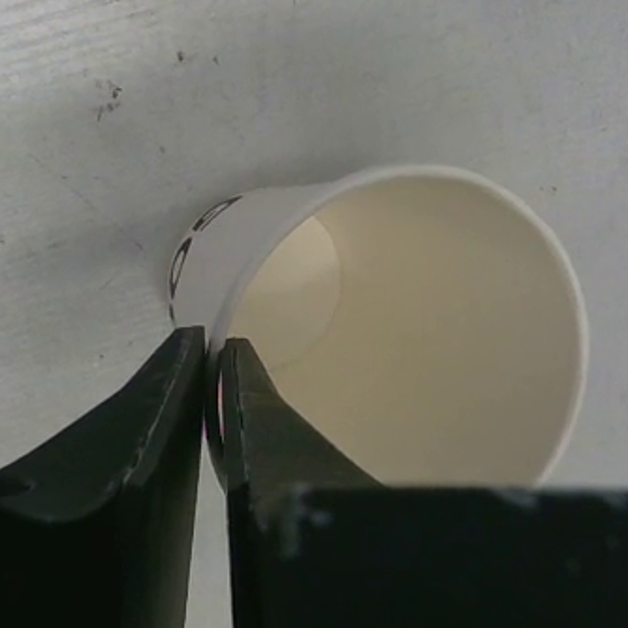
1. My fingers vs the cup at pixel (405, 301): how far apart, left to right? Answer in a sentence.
The off-center distance of the cup at pixel (405, 301) from the gripper centerline is 0.053 m to the right.
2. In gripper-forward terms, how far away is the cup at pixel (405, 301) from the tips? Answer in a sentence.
Projected onto the approach axis, the distance from the fingertips to the cup at pixel (405, 301) comes to 0.047 m.
